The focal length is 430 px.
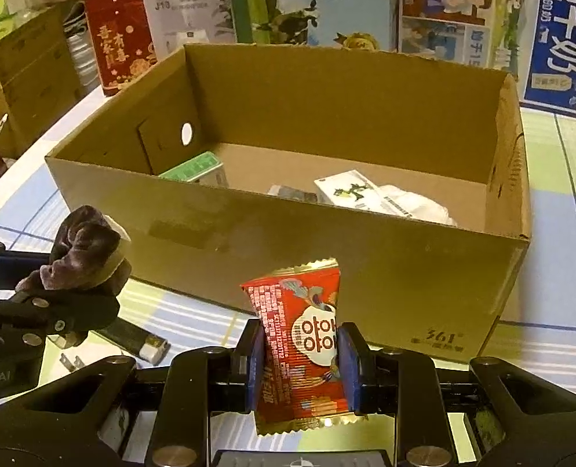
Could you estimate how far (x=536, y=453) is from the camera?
5.2 cm

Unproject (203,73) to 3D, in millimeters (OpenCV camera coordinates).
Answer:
(-91, -171, 435)

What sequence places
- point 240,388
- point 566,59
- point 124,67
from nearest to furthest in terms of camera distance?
point 240,388, point 566,59, point 124,67

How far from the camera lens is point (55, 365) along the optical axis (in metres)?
0.282

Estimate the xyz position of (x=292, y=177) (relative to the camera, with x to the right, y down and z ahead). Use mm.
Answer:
(4, -58, 441)

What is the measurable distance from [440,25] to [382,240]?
16.02 inches

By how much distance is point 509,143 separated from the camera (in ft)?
0.893

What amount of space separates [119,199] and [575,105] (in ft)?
1.863

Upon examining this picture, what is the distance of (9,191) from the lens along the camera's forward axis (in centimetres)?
48.7

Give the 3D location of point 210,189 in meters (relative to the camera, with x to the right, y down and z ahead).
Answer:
(-0.044, -0.025, 0.242)

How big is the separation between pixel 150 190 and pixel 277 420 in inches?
7.28

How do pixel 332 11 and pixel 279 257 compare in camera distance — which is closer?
pixel 279 257

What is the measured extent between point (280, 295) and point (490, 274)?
0.456ft

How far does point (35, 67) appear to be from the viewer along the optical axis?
3.536 feet

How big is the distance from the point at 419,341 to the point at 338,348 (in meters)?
0.177

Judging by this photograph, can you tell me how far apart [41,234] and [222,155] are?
224 mm

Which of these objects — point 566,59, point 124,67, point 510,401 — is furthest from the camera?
point 124,67

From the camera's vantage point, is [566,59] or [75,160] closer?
[75,160]

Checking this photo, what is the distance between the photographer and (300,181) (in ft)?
1.429

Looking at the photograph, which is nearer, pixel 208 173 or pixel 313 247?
pixel 313 247

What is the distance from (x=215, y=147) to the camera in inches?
19.33

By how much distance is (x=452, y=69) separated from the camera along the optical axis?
339 millimetres

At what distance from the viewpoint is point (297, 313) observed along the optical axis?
12.4 cm
